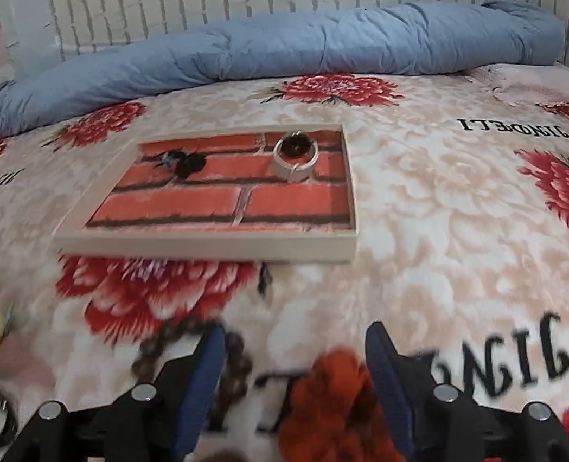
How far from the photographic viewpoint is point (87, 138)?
637 mm

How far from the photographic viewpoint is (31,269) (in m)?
0.322

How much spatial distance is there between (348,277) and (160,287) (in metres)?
0.172

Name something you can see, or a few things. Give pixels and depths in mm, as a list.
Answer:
- tray (205,249): 299 mm
- floral bedspread (482,222): 310 mm
- orange scrunchie (336,428): 157 mm

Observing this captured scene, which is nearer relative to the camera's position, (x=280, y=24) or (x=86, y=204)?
(x=86, y=204)

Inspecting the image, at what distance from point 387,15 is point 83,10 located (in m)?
1.142

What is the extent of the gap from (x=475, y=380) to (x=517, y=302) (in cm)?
9.0

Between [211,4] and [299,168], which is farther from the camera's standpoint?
[211,4]

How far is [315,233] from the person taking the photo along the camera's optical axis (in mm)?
279

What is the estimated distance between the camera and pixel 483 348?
20.5 cm

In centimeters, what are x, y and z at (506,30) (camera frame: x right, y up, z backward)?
(58.4, 54.1, -62.2)

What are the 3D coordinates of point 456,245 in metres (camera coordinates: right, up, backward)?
(0.164, -0.013, -0.290)

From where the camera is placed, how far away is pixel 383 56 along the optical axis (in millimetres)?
731

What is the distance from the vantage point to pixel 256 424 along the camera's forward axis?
0.626 feet

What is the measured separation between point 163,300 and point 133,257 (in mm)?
73

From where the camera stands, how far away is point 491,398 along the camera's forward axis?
0.570ft

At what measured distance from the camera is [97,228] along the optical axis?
365 mm

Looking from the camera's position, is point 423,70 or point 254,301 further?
point 423,70
